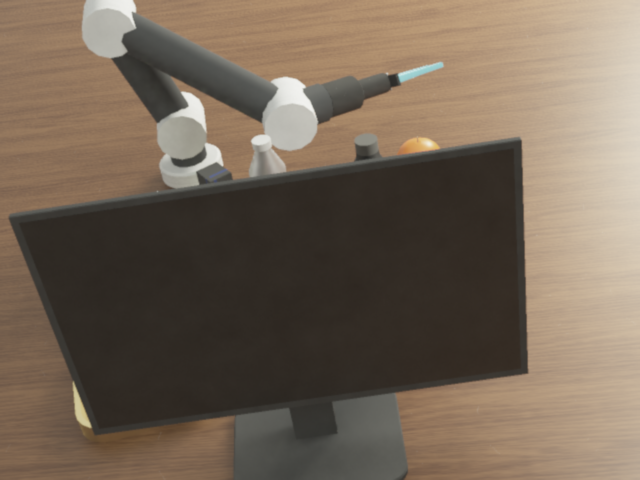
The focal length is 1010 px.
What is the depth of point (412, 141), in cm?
174.0
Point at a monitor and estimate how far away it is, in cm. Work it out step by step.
Position in the image: (291, 302)
Edges: (68, 367), (525, 298)
Apparent span = sqrt((525 - 68)^2 + (367 - 298)^2) = 462 px
Physical span: about 54.6 cm
Distance = focal length * physical span / apparent span = 1010 * 54.6 / 462 = 119.4 cm
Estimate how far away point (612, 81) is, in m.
1.953
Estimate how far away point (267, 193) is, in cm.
107.3
